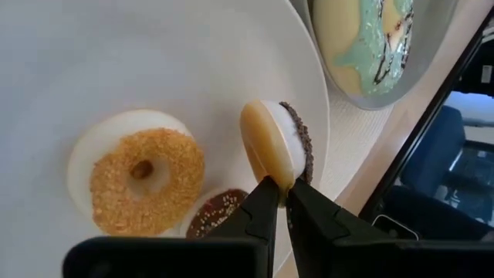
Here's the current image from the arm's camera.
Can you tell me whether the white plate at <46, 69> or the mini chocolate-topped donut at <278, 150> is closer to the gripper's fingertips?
the mini chocolate-topped donut
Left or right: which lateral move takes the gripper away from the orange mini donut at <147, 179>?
right
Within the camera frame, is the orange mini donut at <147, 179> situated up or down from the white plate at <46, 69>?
down
